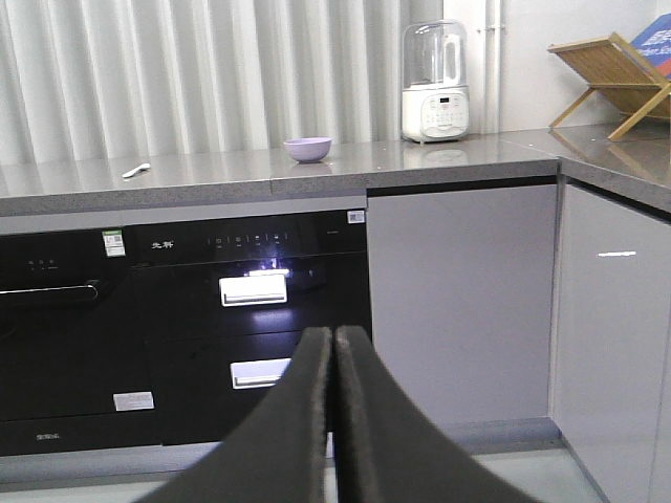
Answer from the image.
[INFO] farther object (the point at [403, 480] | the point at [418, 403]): the point at [418, 403]
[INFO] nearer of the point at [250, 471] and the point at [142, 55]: the point at [250, 471]
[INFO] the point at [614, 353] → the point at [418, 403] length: 0.53 m
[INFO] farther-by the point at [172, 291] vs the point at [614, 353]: 0.22 m
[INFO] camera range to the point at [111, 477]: 1.46 m
